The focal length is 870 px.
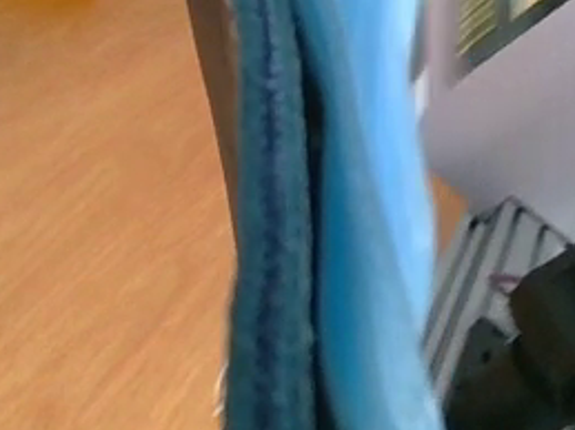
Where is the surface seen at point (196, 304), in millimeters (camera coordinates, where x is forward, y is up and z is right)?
(548, -54, -56)

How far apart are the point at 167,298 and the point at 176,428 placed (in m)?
0.088

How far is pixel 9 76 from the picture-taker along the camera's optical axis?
600 mm

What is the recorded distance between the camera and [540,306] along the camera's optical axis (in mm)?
524

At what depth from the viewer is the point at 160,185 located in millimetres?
605

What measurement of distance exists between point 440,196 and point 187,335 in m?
0.359

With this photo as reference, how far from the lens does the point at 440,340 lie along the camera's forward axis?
652 millimetres

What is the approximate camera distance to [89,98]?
62.8cm

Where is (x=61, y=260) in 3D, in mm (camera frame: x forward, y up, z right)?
(515, -26, -131)

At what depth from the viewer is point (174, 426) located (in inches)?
18.86

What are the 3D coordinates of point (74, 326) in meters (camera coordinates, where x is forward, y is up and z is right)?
(0.489, -0.061, -0.117)

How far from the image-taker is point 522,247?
31.80 inches

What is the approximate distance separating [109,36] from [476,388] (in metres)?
0.387

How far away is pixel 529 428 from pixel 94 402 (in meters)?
0.268

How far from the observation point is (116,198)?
574 millimetres

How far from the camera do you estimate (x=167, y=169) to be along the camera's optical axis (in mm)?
621

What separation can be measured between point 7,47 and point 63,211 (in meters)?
0.154
